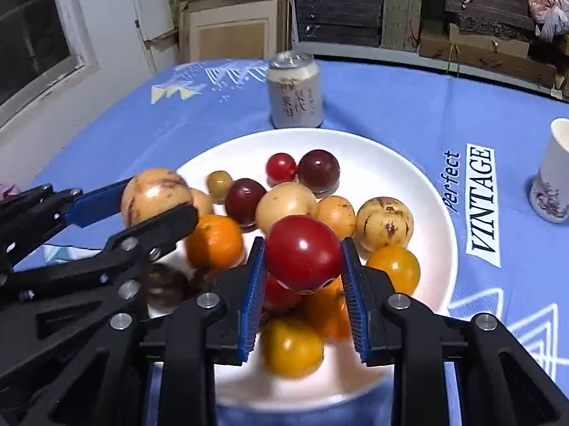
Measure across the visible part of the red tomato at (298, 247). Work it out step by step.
Actual size: about 3.2 cm
Edges: (280, 219), (324, 286)
Size in pixels = sqrt((324 - 280)^2 + (286 - 219)^2) = 80 px
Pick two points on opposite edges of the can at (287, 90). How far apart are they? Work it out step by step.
Actual size: about 6.2 cm
Edges: (268, 92), (320, 87)
Size in pixels = sqrt((320 - 268)^2 + (92 - 87)^2) = 52 px
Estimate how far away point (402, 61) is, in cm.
116.9
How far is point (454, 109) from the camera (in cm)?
37.5
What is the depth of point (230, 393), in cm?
12.6
